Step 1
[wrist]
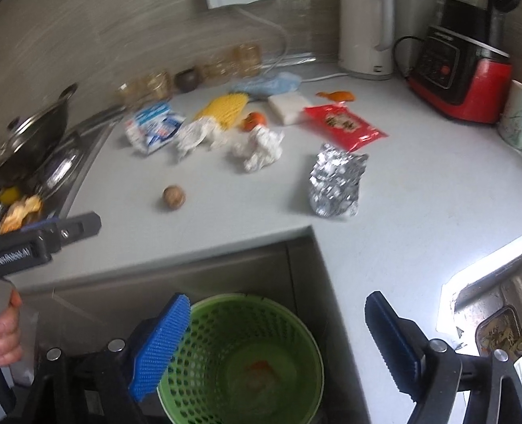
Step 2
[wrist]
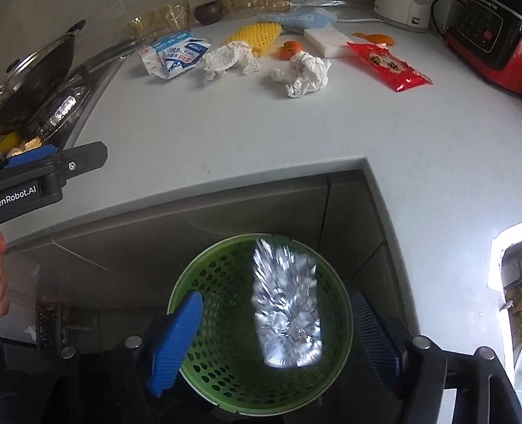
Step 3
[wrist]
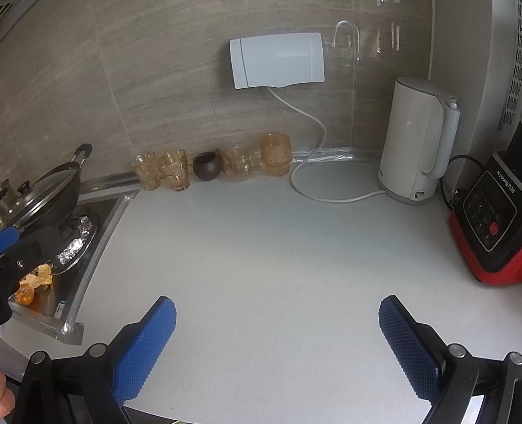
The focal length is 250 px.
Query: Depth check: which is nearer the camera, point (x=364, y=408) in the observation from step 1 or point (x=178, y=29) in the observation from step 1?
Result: point (x=364, y=408) in the observation from step 1
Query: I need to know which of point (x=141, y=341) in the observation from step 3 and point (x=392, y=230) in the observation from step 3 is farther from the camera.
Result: point (x=392, y=230) in the observation from step 3
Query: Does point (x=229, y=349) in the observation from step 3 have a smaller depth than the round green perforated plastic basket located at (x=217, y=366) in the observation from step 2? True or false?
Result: true
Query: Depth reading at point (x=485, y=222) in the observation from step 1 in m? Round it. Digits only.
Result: 0.22
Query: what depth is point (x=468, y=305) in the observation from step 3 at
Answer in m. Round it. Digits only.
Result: 0.28
